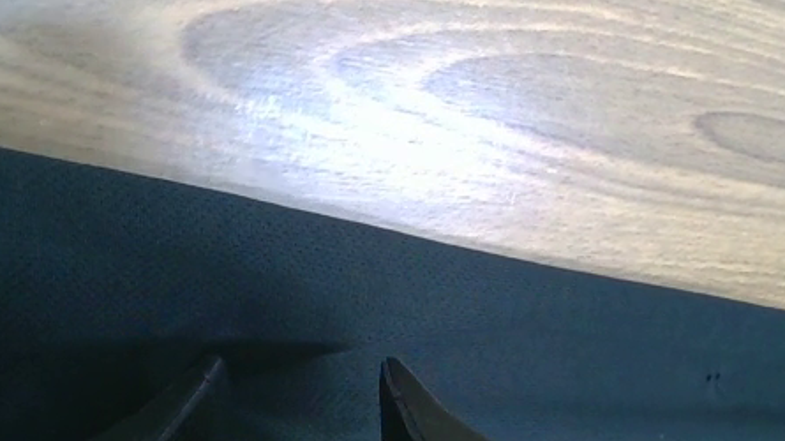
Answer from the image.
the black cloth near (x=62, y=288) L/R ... left
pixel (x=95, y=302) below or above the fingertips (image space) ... above
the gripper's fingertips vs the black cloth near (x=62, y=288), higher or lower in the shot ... lower
